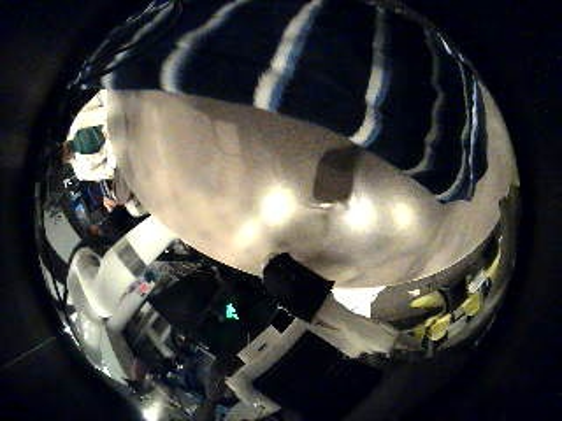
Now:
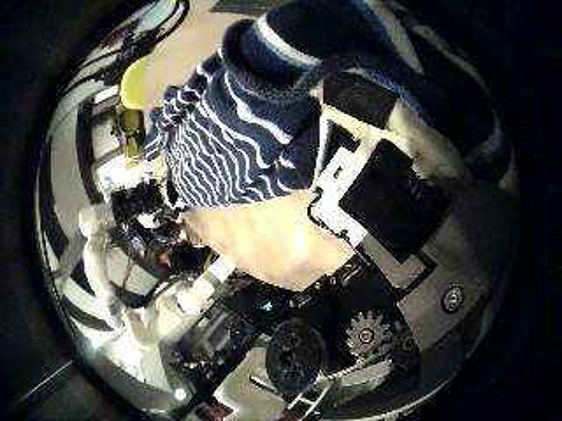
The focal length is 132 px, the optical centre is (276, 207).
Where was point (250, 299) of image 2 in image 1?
[199, 298]
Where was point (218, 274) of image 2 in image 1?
[140, 249]
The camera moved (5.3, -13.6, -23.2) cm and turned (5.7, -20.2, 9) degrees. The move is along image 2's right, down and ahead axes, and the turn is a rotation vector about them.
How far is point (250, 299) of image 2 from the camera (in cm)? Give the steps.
Same point in image 1: (199, 298)
Lens distortion: too large to triangulate
Estimated depth ≈ 52.3 cm
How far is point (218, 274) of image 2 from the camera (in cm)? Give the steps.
Same point in image 1: (140, 249)
Lens distortion: too large to triangulate
Estimated depth ≈ 50.9 cm
